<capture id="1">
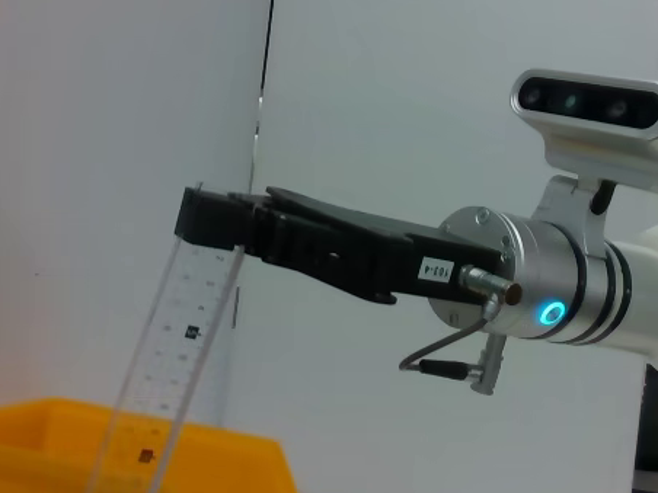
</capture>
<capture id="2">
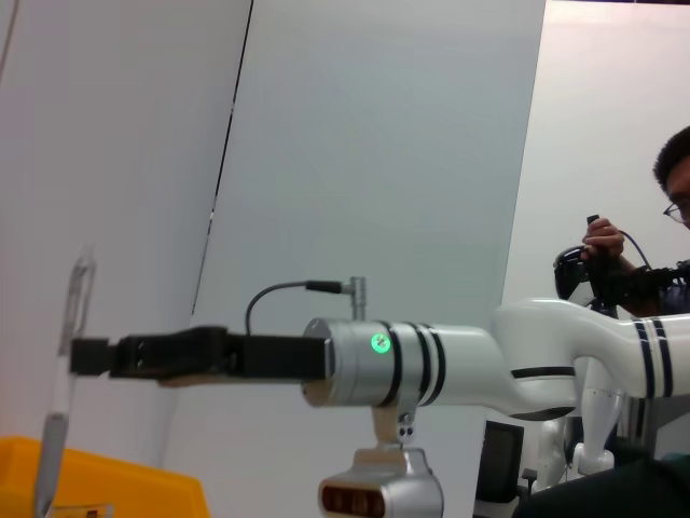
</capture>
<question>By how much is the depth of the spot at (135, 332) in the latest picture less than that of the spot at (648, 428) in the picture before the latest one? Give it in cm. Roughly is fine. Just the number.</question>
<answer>184</answer>
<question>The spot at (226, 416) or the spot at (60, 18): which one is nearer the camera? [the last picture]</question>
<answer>spot at (60, 18)</answer>
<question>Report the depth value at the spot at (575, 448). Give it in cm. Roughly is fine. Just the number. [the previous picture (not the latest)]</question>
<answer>81</answer>
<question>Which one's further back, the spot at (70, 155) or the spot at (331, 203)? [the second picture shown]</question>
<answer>spot at (331, 203)</answer>
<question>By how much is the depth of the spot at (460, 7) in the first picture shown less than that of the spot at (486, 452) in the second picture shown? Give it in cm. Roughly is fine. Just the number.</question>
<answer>174</answer>
